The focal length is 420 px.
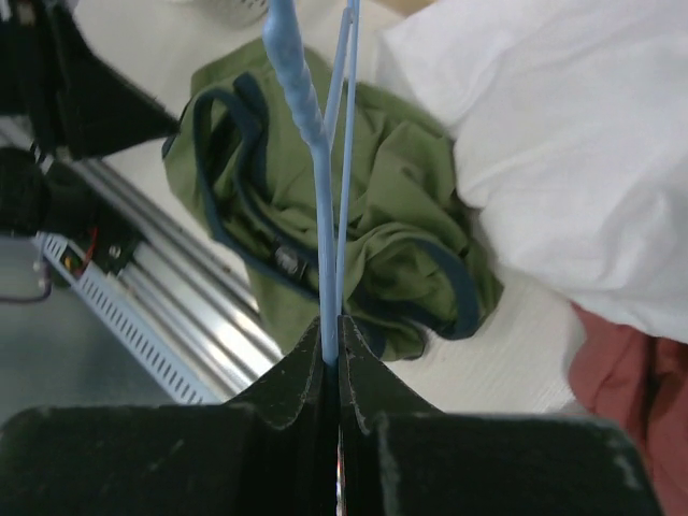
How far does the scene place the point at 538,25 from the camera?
0.942ft

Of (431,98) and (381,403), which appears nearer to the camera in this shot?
(381,403)

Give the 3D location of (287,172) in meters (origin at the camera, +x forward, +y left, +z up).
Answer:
(0.350, 0.047, 0.074)

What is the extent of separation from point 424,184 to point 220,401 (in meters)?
0.302

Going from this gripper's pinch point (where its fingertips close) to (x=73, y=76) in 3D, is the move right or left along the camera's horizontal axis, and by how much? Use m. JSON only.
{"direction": "left", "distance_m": 0.163}

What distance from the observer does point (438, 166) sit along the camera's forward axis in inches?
12.22

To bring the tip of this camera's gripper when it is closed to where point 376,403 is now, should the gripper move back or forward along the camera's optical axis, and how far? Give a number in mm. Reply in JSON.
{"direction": "back", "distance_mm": 76}

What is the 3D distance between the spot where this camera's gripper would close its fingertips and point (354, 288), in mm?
173

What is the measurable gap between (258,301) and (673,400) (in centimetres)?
32.2

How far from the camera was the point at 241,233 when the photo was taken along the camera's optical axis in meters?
0.391

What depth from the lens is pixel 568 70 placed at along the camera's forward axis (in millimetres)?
247

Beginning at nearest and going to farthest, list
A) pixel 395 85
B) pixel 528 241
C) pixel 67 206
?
pixel 528 241, pixel 395 85, pixel 67 206

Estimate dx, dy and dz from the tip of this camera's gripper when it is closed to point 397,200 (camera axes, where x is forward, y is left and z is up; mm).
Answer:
(158, -42, 65)

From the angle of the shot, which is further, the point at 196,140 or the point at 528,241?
the point at 196,140

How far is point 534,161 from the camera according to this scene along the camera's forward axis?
10.44 inches

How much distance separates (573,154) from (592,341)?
126 millimetres

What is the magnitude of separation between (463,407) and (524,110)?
236 mm

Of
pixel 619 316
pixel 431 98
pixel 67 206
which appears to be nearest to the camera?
pixel 619 316

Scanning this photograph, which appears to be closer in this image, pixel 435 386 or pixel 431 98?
pixel 431 98

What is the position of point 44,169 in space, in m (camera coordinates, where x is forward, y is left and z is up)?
(0.571, 0.411, 0.127)

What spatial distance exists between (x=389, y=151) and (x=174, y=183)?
219mm

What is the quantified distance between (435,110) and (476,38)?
0.057m

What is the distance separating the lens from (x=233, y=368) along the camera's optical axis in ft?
1.444

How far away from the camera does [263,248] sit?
1.319ft

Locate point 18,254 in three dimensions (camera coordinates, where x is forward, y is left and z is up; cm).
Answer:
(59.7, 46.7, 1.1)

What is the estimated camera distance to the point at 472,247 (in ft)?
1.057

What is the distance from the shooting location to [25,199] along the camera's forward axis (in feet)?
1.424
